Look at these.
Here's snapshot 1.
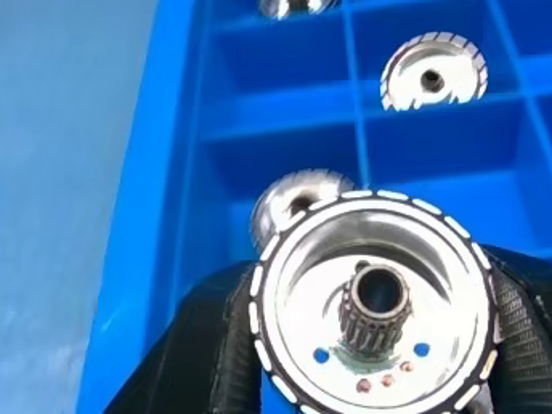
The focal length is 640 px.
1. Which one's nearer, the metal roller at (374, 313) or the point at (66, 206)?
The metal roller at (374, 313).
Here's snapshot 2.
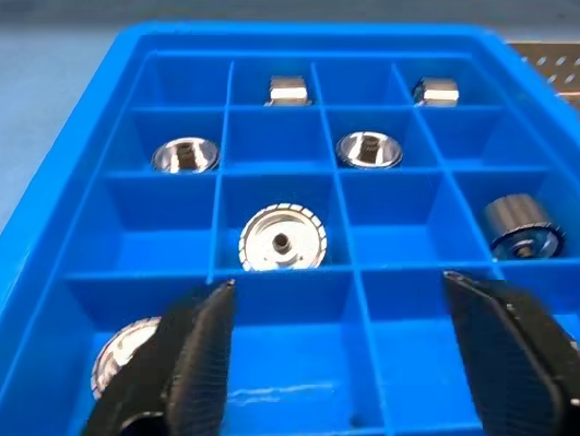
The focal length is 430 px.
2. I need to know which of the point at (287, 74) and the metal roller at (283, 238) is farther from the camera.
The point at (287, 74).
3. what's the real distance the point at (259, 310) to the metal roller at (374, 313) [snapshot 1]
1.7 cm.
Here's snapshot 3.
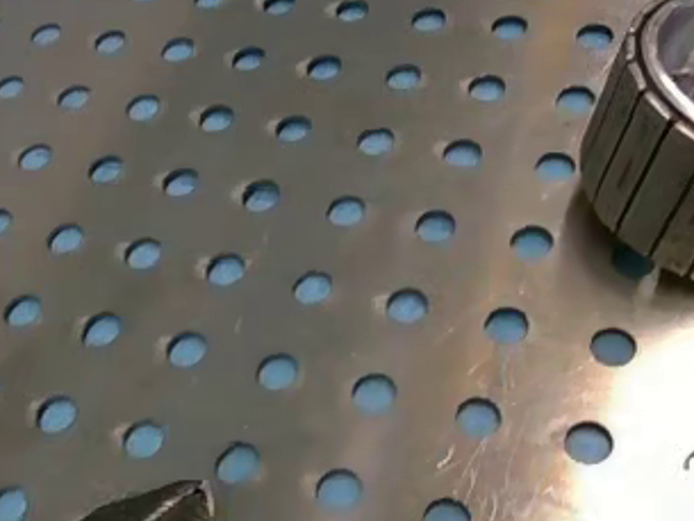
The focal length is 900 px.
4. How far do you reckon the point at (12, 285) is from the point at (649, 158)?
10.1 cm.
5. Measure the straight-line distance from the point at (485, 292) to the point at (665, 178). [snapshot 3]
3.1 cm.
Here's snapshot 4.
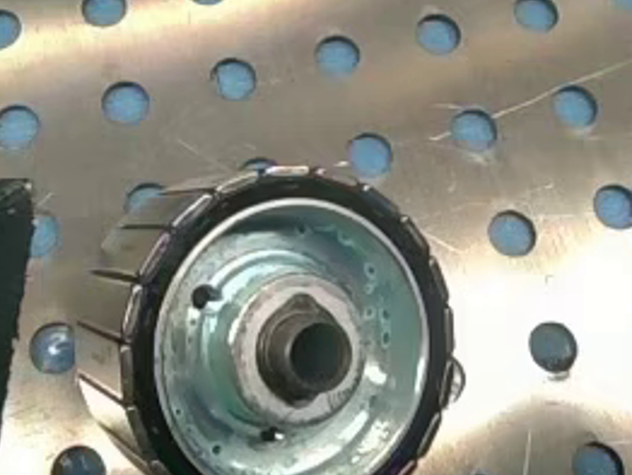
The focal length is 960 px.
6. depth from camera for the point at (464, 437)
15.6 cm.
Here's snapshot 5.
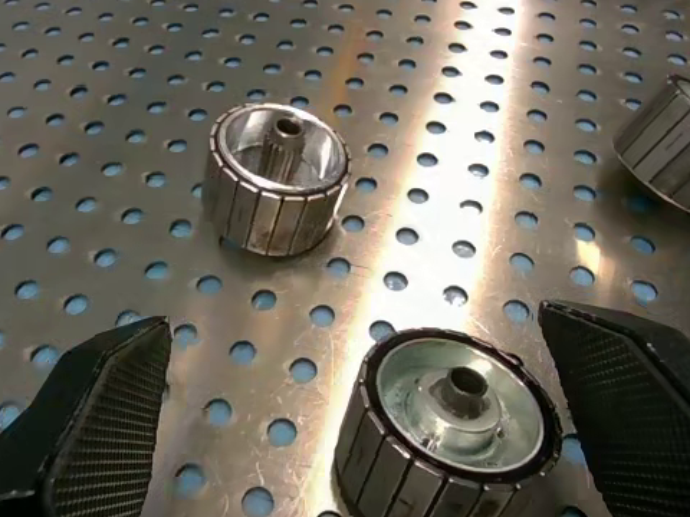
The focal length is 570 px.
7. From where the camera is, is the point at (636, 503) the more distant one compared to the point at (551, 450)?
No.
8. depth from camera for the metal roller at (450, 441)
9.8 cm.
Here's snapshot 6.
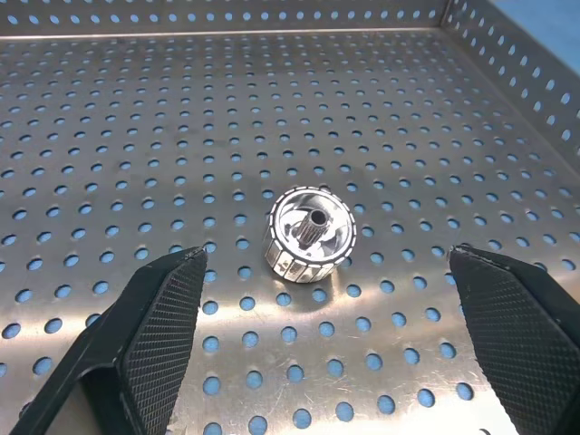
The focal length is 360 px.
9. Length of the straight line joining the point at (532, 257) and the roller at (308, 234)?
15.7 cm.
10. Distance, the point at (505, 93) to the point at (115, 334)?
40.0 cm.
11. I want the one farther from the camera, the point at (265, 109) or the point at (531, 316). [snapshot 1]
The point at (265, 109).
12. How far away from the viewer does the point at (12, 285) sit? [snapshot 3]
15.0 cm.
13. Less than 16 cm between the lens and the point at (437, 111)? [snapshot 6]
No.
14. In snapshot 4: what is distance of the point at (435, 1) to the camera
17.5 cm.
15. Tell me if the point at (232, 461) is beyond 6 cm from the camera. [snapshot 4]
Yes.
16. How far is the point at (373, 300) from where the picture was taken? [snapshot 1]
9.0 cm.
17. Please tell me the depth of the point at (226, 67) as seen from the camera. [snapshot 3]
17.2 cm.
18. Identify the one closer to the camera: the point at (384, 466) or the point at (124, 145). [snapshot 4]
The point at (384, 466).
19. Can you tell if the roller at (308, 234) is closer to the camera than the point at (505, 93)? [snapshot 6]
Yes.
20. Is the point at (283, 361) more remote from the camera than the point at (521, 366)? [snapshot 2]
Yes.
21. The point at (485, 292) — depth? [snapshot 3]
13.3 cm.
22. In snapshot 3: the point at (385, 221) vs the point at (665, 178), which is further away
The point at (385, 221).
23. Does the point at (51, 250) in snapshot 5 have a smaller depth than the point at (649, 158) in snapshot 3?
No.
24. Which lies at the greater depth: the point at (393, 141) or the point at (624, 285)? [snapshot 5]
The point at (393, 141).
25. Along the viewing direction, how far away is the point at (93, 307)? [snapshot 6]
19.4 cm.
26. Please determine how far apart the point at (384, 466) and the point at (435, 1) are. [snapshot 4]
9.5 cm.
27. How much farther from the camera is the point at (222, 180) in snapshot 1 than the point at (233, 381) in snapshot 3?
7.5 cm.
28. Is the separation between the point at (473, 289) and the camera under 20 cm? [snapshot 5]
Yes.
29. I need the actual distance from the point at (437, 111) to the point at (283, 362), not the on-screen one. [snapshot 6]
26.2 cm.
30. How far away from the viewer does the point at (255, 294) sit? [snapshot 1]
9.4 cm.
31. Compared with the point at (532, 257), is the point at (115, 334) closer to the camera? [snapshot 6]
Yes.
